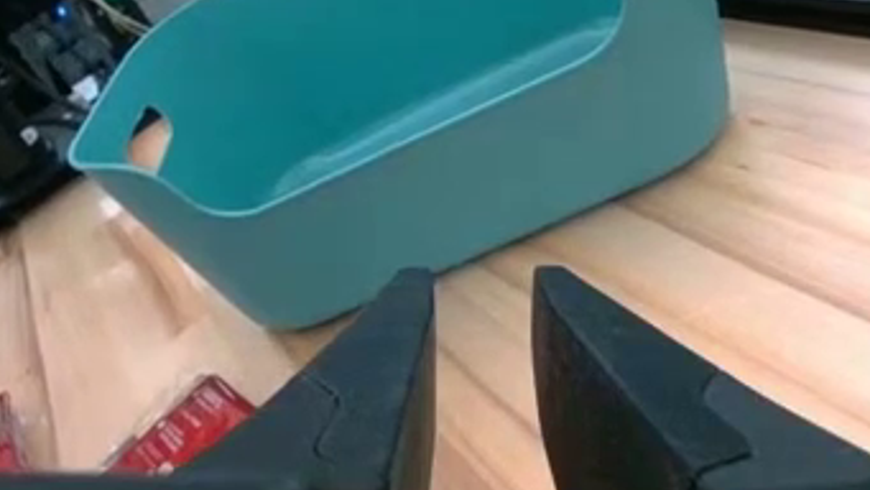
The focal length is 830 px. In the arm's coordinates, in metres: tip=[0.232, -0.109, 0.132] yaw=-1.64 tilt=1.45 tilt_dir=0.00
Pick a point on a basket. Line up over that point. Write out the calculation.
Basket: pixel (445, 172)
Where the gripper would land: below the image
Offset right in the image ≈ -0.042 m
Offset up in the image ≈ 0.200 m
Image right, in the arm's axes = (cos(yaw), sin(yaw)) = (cos(-1.64), sin(-1.64)) = (-0.069, -0.998)
Image up, in the arm's axes = (-sin(yaw), cos(yaw)) = (0.998, -0.069)
Move = offset right · image right + offset up · image up = -0.042 · (-0.069, -0.998) + 0.200 · (0.998, -0.069) = (0.202, 0.028) m
New position = tip + move = (0.232, -0.109) + (0.202, 0.028) = (0.434, -0.081) m
Length of the move = √(0.202² + 0.028²) = 0.204 m
Lined up already (within 0.02 m)? 0.204 ≥ 0.02, so no
